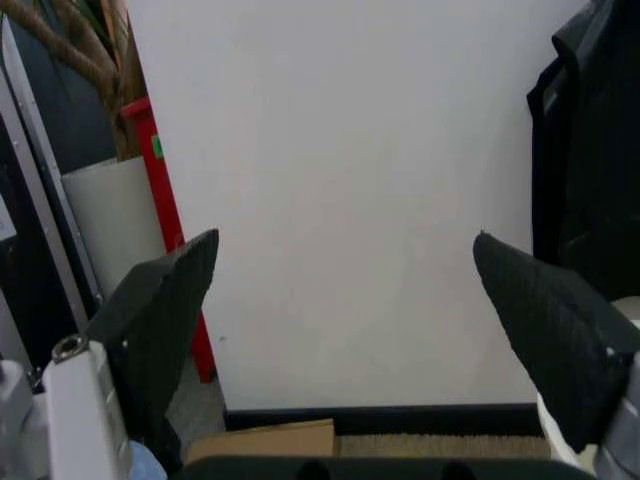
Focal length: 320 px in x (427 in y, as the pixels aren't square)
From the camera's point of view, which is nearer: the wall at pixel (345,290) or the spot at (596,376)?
spot at (596,376)

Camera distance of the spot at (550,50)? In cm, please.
44.8

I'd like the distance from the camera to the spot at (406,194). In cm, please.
53.8

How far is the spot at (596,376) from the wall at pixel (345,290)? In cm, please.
53.5

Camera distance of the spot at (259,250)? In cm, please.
61.9

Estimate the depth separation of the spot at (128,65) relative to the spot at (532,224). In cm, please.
45.2

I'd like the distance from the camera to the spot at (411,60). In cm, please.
48.4

